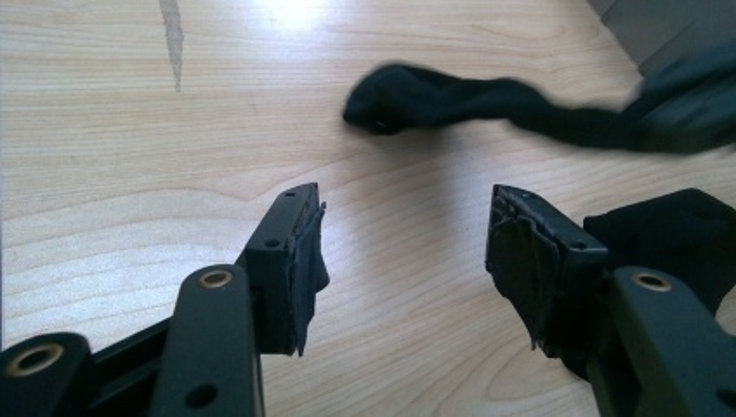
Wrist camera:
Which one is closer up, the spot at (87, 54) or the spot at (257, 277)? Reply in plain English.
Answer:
Between the spot at (87, 54) and the spot at (257, 277), the one that comes first in depth is the spot at (257, 277).
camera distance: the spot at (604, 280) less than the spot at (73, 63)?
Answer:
Yes.
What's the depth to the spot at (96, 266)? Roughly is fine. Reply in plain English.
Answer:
The range from the camera to the spot at (96, 266) is 0.14m.
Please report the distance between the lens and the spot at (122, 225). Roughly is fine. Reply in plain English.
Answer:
In camera coordinates, the spot at (122, 225) has a depth of 0.15m.
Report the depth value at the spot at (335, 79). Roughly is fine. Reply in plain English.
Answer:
The distance between the lens and the spot at (335, 79) is 0.22m.
